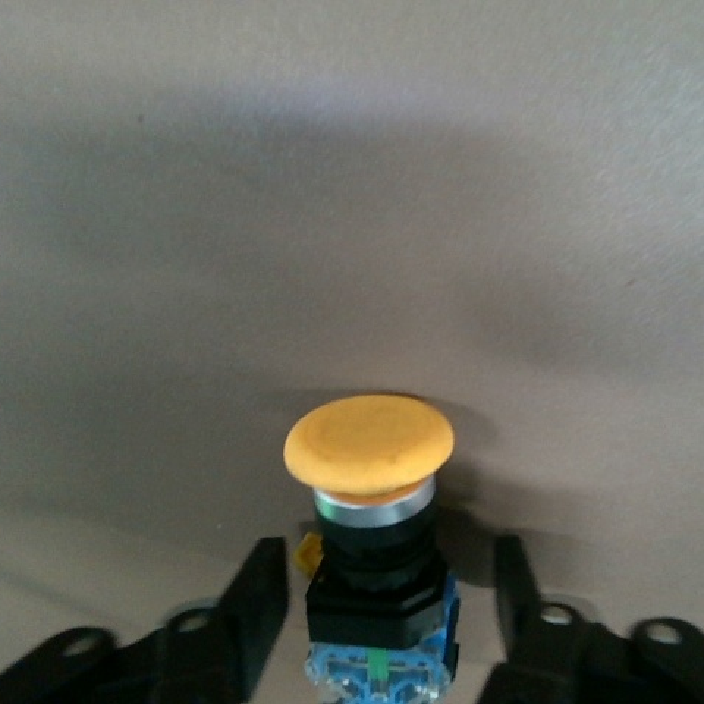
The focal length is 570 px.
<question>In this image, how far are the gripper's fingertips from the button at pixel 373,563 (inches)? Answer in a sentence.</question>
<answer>Distance from the claw tips to the button at pixel 373,563 is estimated at 1.5 inches.</answer>
